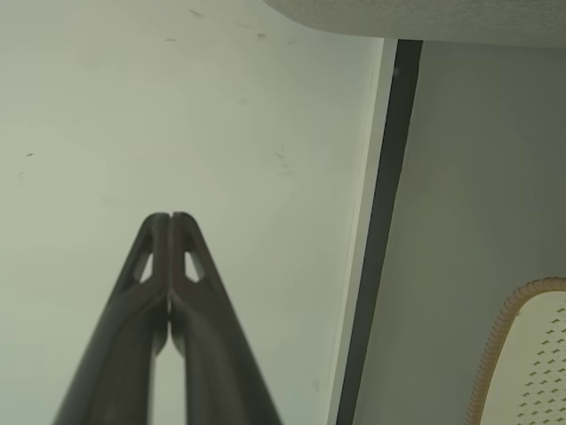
- Where along the depth axis is the surface at x=191, y=57, counting from the camera in centimetres? Just the number.
= 58.3
- Along the optical axis, what's the offset from the surface at x=10, y=26 to the surface at x=28, y=333 in centimetres? Just the number.
= 19.1
- how much farther is the surface at x=253, y=107 compared to the surface at x=521, y=33
Report lengths in centimetres. Just the number.
= 40.1
